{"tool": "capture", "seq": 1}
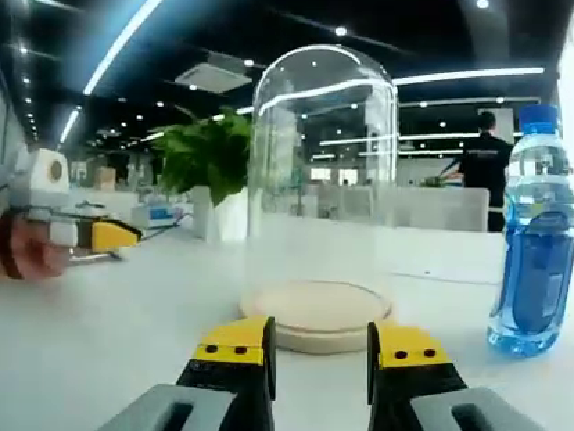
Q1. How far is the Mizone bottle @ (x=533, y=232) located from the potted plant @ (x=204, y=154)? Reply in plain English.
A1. It comes to 2 ft.

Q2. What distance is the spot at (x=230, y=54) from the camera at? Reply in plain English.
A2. Approximately 11 ft.

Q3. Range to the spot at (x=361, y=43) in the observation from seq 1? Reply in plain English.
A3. I'd estimate 10 ft.

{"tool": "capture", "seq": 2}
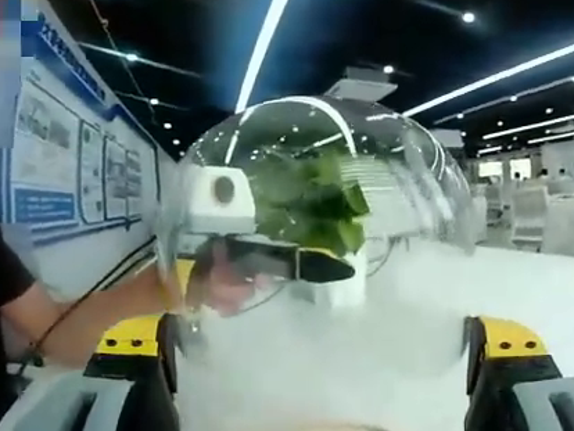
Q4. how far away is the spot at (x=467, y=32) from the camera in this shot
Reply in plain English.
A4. I'd estimate 8 ft.

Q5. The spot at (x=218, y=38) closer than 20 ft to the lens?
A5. yep

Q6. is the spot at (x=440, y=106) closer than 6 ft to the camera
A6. nope

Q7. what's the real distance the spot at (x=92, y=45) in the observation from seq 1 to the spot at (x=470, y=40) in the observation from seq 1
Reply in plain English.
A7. About 16 ft.

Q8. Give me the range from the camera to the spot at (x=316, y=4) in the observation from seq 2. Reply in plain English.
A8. 7 ft, roughly.

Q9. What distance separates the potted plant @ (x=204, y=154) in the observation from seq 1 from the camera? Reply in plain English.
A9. Approximately 2 ft.

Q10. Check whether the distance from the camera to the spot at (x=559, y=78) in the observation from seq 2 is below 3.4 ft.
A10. nope

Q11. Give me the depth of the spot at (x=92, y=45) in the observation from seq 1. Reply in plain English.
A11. It's roughly 9 ft from the lens.

